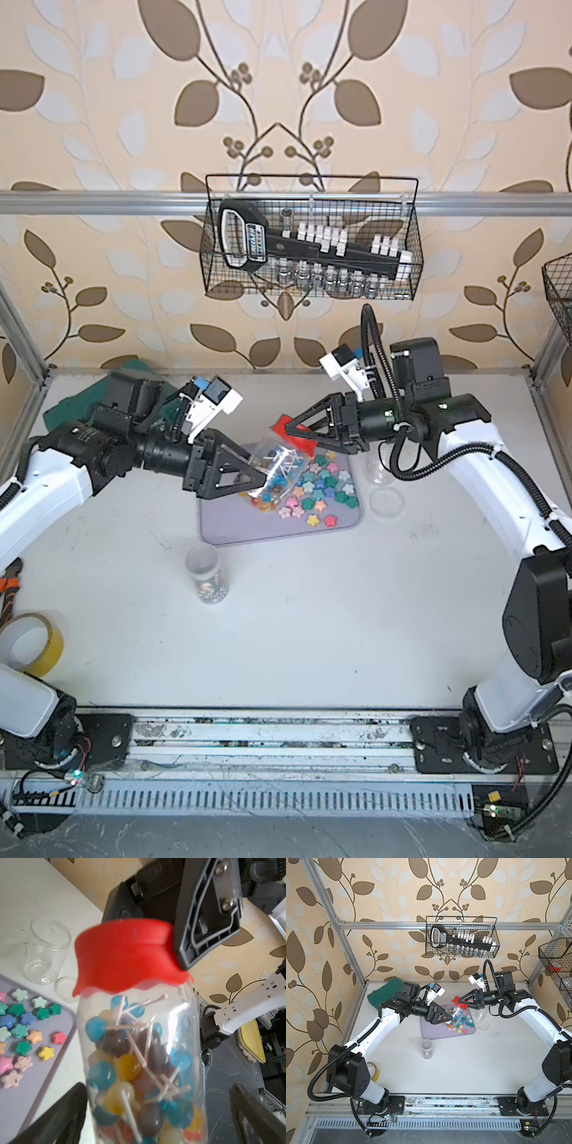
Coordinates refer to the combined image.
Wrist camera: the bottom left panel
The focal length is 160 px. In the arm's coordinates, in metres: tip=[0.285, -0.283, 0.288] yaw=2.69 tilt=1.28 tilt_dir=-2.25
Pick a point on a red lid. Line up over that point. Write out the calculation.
Red lid: at (126, 956)
Where the gripper would land: (56, 1129)
Offset right in the picture ≈ -0.049 m, after correcting for the viewing angle (in raw pixels, the point is right of the landing spot)
Offset up in the picture ≈ 0.040 m
Picture right, in the arm's axes = (cos(yaw), sin(yaw)) = (cos(2.69), sin(2.69)) = (-0.900, 0.436)
Picture up, in the arm's axes = (-sin(yaw), cos(yaw)) = (-0.436, -0.900)
Move = offset right × picture right + offset up × picture up = -0.049 × (-0.900, 0.436) + 0.040 × (-0.436, -0.900) = (0.027, -0.057) m
Target = tip + move = (0.285, -0.283) + (0.027, -0.057) = (0.312, -0.340) m
Distance to move = √(0.027² + (-0.057)²) = 0.063 m
Already lined up (within 0.02 m)? 0.063 ≥ 0.02, so no
